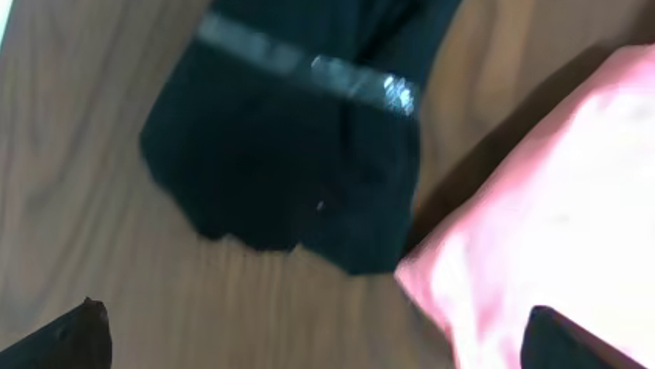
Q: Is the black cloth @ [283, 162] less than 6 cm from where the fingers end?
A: Nope
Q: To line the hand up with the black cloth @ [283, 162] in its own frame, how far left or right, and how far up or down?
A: Left 1.5 cm and down 2.4 cm
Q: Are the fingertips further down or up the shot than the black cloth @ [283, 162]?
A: Down
